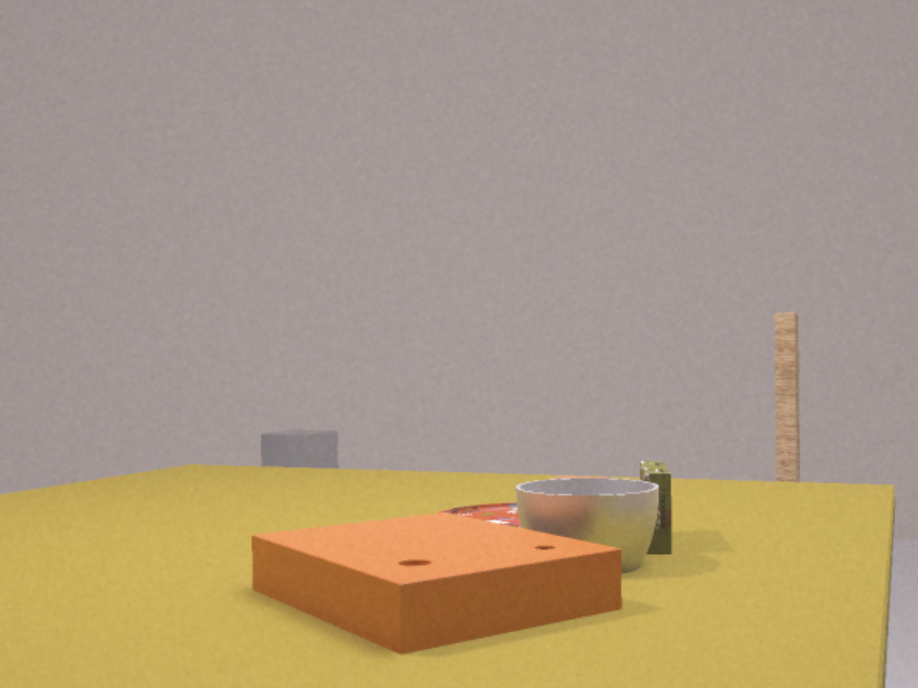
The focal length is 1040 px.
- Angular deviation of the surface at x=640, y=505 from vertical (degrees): 4
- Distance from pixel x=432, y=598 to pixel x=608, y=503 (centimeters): 20.2
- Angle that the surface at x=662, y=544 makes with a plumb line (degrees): 0
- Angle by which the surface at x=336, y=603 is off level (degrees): 90
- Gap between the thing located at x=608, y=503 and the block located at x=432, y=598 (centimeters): 2.1
